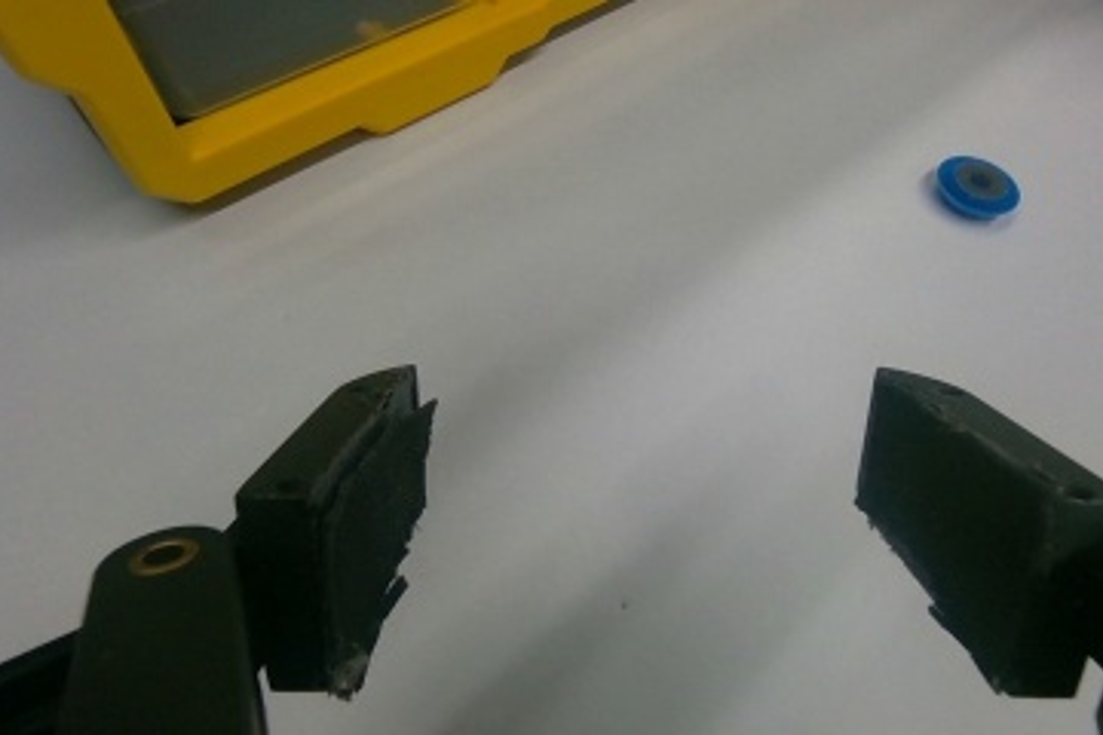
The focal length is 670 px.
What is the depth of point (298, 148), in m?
0.219
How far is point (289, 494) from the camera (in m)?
0.066
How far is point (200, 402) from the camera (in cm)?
18.4
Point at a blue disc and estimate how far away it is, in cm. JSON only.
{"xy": [978, 191], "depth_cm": 23.4}
